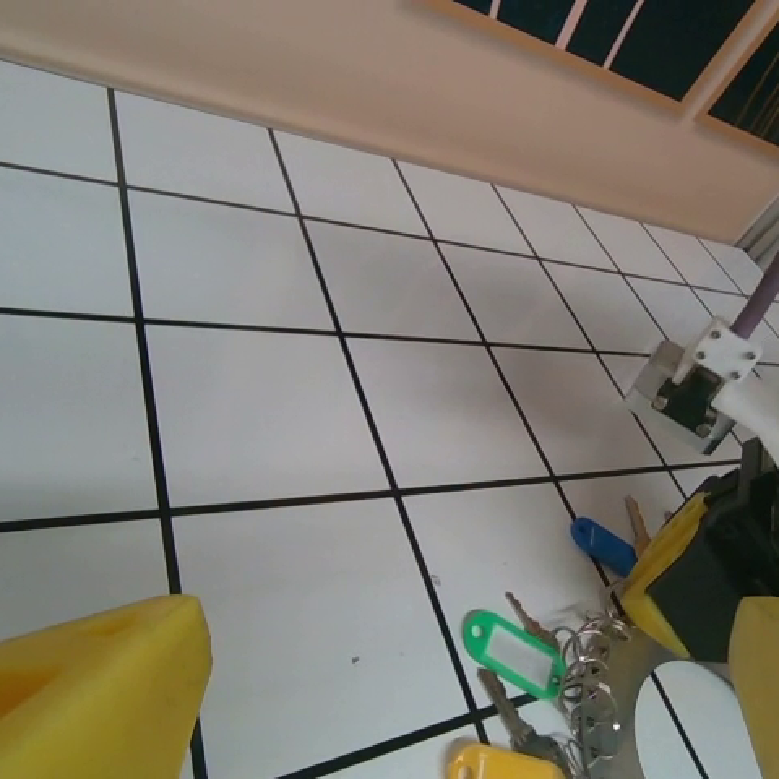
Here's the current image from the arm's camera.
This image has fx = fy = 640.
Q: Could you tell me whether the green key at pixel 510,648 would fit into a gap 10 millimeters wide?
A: No.
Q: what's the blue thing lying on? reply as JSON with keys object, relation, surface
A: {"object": "blue tag", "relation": "on", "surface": "white tiled surface"}
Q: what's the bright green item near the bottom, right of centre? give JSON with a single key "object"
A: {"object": "key tag"}
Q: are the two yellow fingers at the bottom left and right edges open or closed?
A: open, spread wide apart
